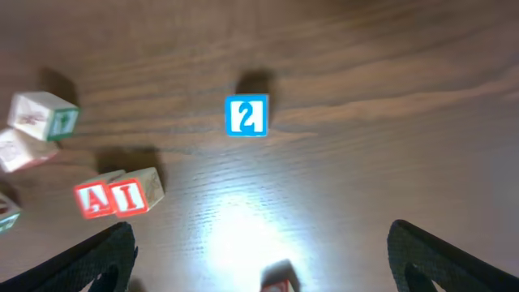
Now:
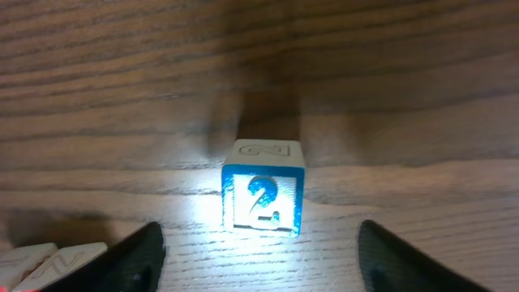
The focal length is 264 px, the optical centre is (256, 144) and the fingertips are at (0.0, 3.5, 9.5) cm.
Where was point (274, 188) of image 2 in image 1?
[251, 109]
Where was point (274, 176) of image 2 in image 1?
[251, 102]
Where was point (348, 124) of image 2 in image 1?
[293, 83]
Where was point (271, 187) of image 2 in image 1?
[250, 109]
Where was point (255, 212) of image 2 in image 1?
[242, 124]
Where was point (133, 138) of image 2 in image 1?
[175, 98]
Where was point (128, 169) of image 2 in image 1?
[171, 117]
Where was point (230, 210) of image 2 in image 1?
[229, 123]
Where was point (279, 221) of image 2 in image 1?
[255, 128]
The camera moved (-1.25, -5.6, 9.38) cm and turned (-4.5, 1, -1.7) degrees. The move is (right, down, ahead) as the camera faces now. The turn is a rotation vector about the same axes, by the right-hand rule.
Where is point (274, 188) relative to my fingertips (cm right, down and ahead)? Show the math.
In image 1: (251, 109)
Lens distortion: small
With the camera's turn undone = (251, 109) rotated by (4.5, -1, 1.7) degrees = (248, 87)
Parallax in y = 87 - 188 = -101 px
Pixels from centre = 87 - 144 = -57 px
Depth = (focal length * move down - pixels from centre * move ahead) / parallax = (264 * (-5.6) - (-57) * 9.38) / (-101) = (-1478.4 - (-534.66)) / (-101) = -943.74 / (-101) = 9.3 cm
Right of the camera = (x - centre x) * depth / focal length = (274 - 256) * 9.3 / 264 = 0.6 cm
Down from the camera = (y - centre y) * depth / focal length = (188 - 144) * 9.3 / 264 = 1.6 cm
Offset = (right, down, depth) - fingertips = (0.6, 1.6, 9.3) - (0.0, 3.5, 9.5) = (0.6, -1.9, -0.2) cm
Between the fingers? no
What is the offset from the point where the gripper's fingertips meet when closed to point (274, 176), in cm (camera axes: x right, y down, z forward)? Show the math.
In image 1: (251, 102)
Lens distortion: small
With the camera's turn undone = (251, 102) rotated by (4.5, -1, 1.7) degrees = (248, 80)
Parallax in y = 80 - 176 = -96 px
Pixels from centre = 80 - 144 = -64 px
Depth = (focal length * move down - pixels from centre * move ahead) / parallax = (264 * (-5.6) - (-64) * 9.38) / (-96) = (-1478.4 - (-600.32)) / (-96) = -878.08 / (-96) = 9.1 cm
Right of the camera = (x - centre x) * depth / focal length = (274 - 256) * 9.1 / 264 = 0.6 cm
Down from the camera = (y - centre y) * depth / focal length = (176 - 144) * 9.1 / 264 = 1.1 cm
Offset = (right, down, depth) - fingertips = (0.6, 1.1, 9.1) - (0.0, 3.5, 9.5) = (0.6, -2.4, -0.4) cm
Between the fingers? no
